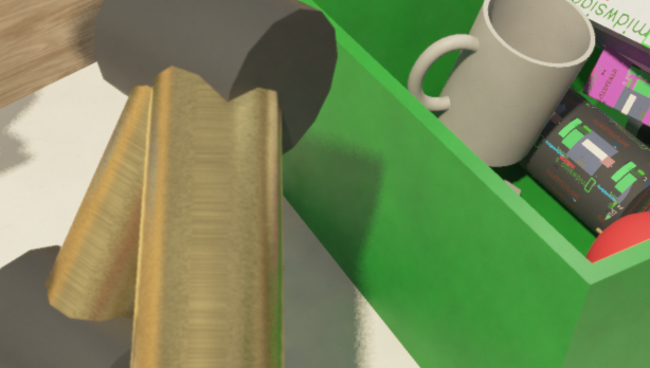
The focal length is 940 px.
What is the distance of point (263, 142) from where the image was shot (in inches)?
13.30

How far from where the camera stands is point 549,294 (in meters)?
0.446

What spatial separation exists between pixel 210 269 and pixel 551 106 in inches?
14.99

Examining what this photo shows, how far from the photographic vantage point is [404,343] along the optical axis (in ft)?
1.970

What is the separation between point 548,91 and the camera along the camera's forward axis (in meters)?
0.606

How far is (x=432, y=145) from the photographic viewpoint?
1.644 feet

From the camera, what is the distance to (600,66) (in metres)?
0.692

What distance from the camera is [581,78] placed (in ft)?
2.708

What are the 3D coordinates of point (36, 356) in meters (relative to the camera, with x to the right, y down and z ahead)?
(-0.111, 0.067, 0.364)

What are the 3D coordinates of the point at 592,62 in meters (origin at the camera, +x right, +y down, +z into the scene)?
(0.234, -0.106, 0.819)

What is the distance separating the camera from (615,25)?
632mm

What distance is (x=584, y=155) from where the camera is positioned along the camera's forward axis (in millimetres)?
664

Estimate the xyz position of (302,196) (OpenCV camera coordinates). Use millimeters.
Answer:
(-16, 9, 679)
